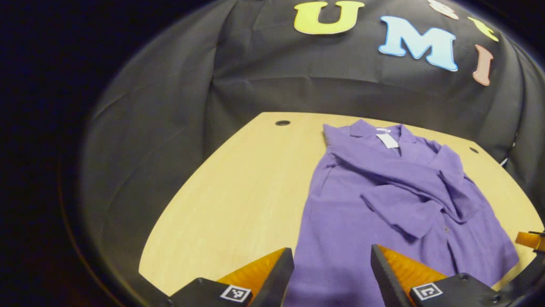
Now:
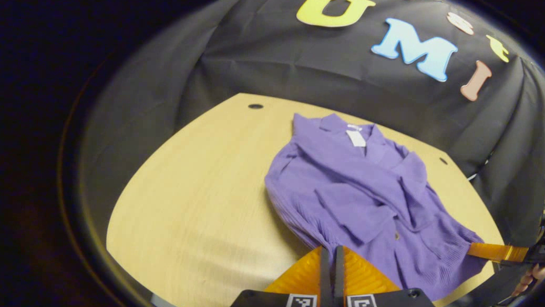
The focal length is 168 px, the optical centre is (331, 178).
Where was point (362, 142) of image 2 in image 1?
[394, 143]
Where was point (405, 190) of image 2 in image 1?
[447, 183]
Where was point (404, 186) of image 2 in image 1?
[445, 179]
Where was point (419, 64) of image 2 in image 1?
[428, 57]
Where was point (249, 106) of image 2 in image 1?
[276, 123]
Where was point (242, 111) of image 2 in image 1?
[270, 129]
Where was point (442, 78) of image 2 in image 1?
[454, 67]
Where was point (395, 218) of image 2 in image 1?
[442, 211]
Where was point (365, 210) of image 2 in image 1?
[413, 208]
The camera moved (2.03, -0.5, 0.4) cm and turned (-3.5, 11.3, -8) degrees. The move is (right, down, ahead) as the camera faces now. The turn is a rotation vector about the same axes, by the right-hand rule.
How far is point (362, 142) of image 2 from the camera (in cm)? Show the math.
Same point in image 1: (394, 143)
Lens distortion: too large to triangulate
Estimated depth ≈ 53.2 cm
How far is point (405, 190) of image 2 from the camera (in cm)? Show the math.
Same point in image 1: (447, 183)
Lens distortion: too large to triangulate
Estimated depth ≈ 33.5 cm
